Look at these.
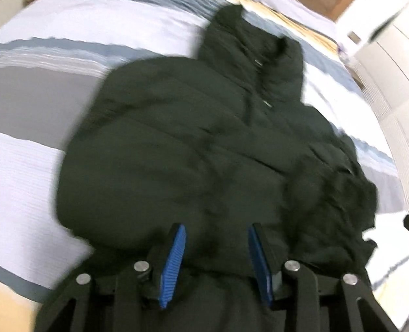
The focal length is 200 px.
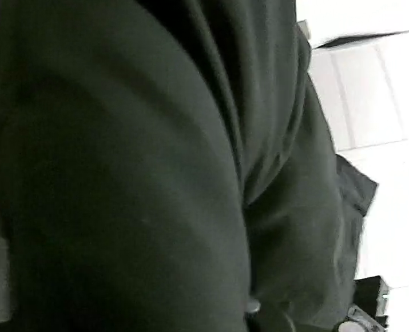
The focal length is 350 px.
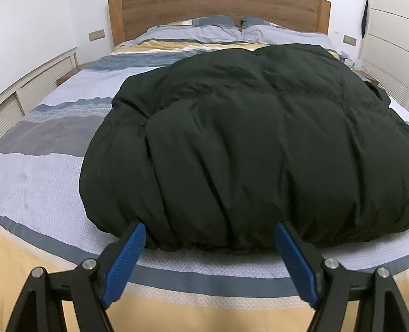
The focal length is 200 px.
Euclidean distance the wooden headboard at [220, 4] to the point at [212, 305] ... 1.737 m.
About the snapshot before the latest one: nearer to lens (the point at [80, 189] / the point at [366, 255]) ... The point at [80, 189].
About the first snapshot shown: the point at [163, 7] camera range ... 0.481 m.
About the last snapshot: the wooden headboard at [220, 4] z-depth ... 1.188 m.
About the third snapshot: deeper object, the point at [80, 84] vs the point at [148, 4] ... The point at [148, 4].
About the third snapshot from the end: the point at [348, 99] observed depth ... 0.637 m.
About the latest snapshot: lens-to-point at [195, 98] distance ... 0.196 m.
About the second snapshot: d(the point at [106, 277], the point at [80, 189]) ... 0.018 m.
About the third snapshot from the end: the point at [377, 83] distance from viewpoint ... 1.126 m.
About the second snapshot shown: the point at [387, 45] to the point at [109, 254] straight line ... 2.302 m.
